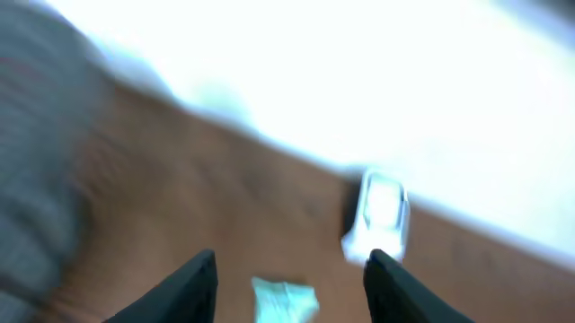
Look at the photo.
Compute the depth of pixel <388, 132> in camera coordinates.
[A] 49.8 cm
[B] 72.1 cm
A
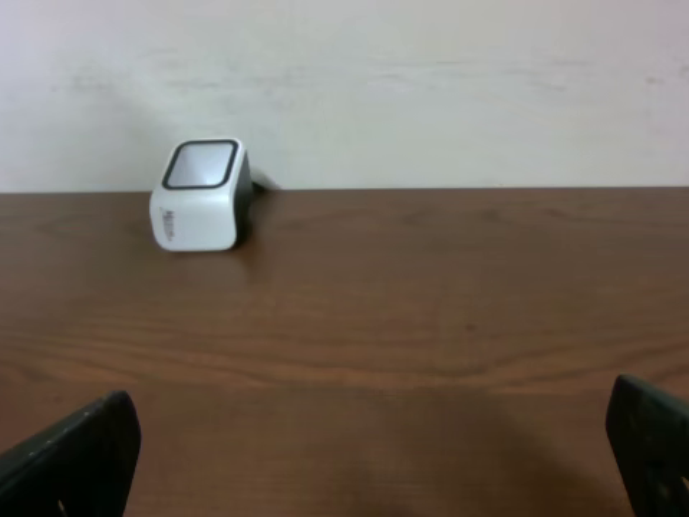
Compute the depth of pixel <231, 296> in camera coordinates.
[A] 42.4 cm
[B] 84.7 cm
A
